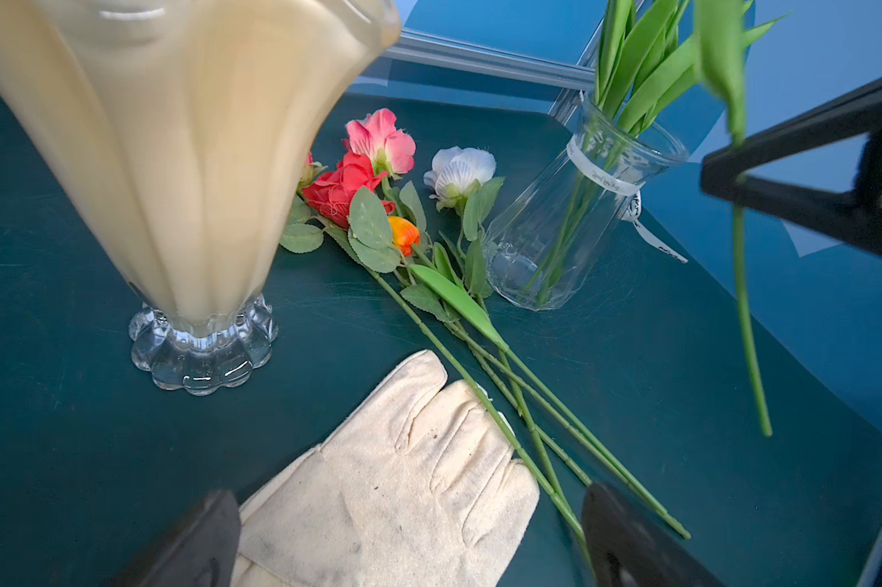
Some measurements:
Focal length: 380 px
Question: how far left or right do the fingers have to go to be in line with the orange tulip near 406,234
Measure in cm.
Answer: The lateral offset of the orange tulip near 406,234 from the gripper fingertips is 0.7 cm left.

Question: Find the gripper displacement, left-right and up-down in the camera view, that aligns it with the cloth glove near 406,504. Measure in cm.
Answer: You point straight at the cloth glove after moving 0.4 cm left and 14.0 cm down.

Question: How far ahead along the tool axis is the orange tulip near 406,234 from the TCP, in cm?
Answer: Moving straight along its axis, the tool tip reaches the level of the orange tulip near 406,234 after 26.1 cm.

Question: Going 18 cm along the direction the fingers point: short of the cloth glove still?
Answer: No

